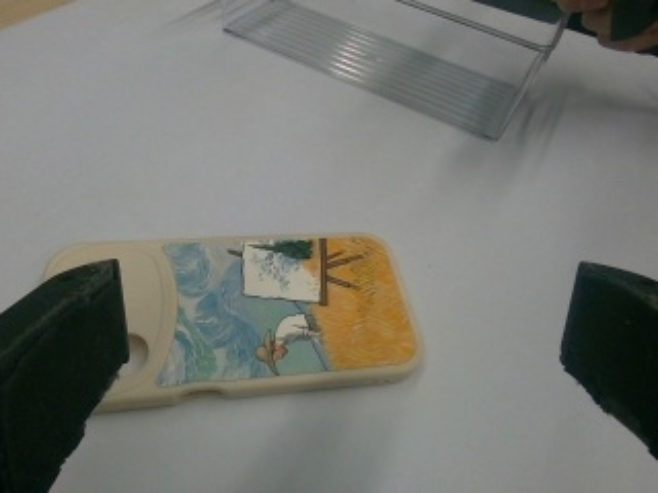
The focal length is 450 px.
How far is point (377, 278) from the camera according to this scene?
0.751 ft

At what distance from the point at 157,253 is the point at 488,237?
0.19 metres

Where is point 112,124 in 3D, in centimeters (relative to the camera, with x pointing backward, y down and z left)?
(-28.7, -8.1, 14.4)

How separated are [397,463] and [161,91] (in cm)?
28.5

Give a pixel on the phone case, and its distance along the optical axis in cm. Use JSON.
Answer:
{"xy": [249, 309], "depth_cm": 20.8}

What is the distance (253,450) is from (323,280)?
0.277ft

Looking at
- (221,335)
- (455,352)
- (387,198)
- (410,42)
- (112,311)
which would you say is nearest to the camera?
(112,311)

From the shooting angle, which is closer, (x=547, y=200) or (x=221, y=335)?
(x=221, y=335)

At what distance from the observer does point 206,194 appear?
0.26 m

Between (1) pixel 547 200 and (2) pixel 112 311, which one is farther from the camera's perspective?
(1) pixel 547 200

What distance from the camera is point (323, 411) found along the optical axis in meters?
0.19

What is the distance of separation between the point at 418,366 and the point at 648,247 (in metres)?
0.20

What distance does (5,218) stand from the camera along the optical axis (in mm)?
227

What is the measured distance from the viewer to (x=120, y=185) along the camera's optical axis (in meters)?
0.26

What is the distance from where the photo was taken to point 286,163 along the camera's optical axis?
29.1cm

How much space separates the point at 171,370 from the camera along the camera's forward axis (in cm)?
18.5

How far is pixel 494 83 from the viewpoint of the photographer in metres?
0.40

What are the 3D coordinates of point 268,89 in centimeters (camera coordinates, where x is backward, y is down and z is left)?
(-34.0, -12.1, 4.7)
